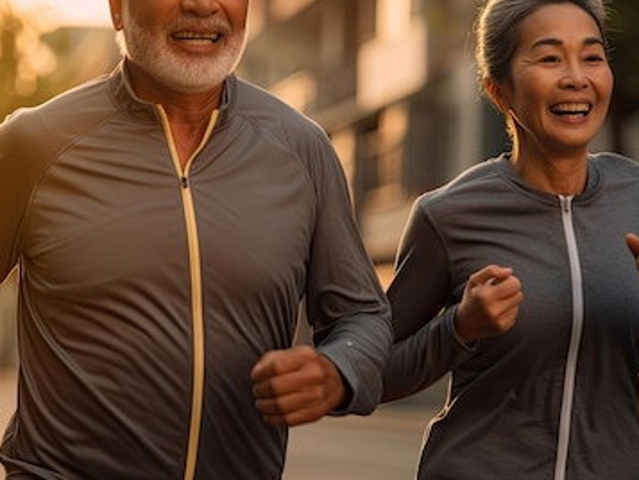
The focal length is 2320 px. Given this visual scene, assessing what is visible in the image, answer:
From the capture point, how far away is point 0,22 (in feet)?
237

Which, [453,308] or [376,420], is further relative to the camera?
[376,420]

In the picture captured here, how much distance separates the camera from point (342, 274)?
4.29 m

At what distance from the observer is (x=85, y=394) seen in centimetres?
415

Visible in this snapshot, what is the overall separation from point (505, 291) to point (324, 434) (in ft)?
83.7

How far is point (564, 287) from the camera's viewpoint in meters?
4.70

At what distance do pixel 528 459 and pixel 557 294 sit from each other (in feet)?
1.11

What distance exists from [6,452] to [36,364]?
0.20 metres

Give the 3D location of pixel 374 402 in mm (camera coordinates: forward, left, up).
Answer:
(4113, -98, -287)

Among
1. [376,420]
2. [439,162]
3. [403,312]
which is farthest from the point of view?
[439,162]

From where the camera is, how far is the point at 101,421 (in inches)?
163

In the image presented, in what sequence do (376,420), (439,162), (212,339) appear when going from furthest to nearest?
(439,162), (376,420), (212,339)

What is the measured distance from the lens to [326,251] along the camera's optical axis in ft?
14.1

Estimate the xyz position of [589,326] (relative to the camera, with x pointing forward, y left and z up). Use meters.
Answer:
(4.67, -0.54, -0.17)

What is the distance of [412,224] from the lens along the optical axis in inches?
194

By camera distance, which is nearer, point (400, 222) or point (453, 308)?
point (453, 308)

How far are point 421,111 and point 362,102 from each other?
5.28 metres

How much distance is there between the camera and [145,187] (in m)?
4.21

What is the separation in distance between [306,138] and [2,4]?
225ft

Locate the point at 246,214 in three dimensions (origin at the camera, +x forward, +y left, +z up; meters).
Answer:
(4.19, 0.13, 0.05)

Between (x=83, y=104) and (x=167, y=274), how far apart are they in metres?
0.41

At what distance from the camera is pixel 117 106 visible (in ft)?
14.2
